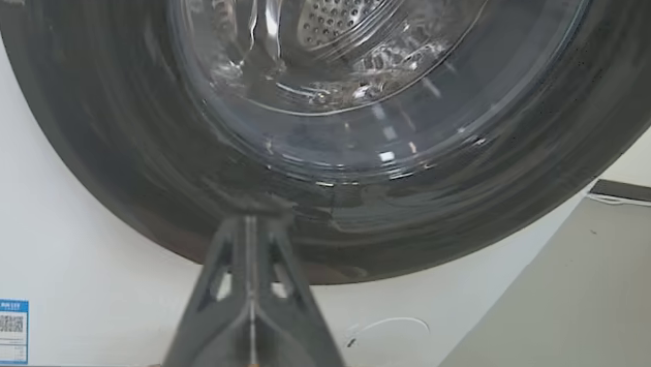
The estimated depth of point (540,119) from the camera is 427 millimetres.
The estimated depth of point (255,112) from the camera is 389 millimetres.
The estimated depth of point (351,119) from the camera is 434 millimetres.
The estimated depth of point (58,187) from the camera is 355 millimetres.
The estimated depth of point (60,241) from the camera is 387 millimetres.
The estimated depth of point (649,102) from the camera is 419 millimetres.
